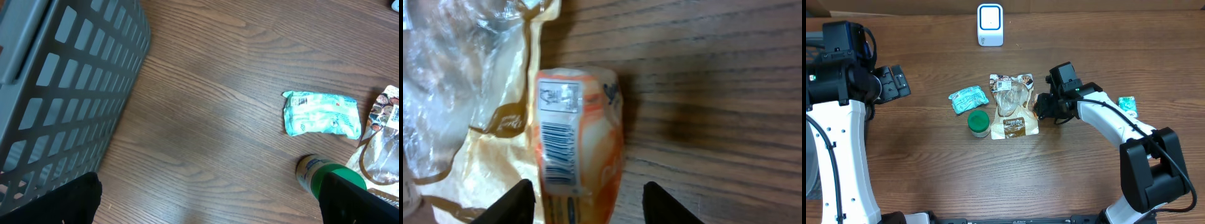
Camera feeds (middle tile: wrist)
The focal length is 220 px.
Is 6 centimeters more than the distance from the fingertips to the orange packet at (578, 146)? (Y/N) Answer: Y
